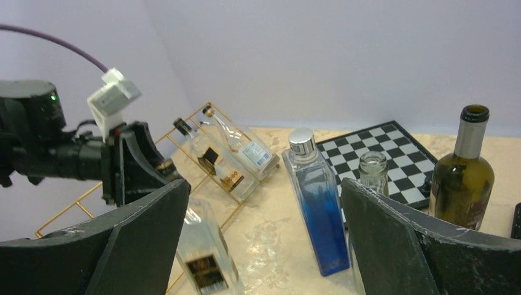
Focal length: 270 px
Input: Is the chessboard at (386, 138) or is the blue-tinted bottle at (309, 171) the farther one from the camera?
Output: the chessboard
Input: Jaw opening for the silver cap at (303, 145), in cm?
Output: ~3.3 centimetres
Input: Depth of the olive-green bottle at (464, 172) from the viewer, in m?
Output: ~0.364 metres
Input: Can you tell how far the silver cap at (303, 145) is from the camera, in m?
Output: ~0.346 metres
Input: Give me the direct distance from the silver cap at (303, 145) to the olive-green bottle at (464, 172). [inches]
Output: ~9.0 inches
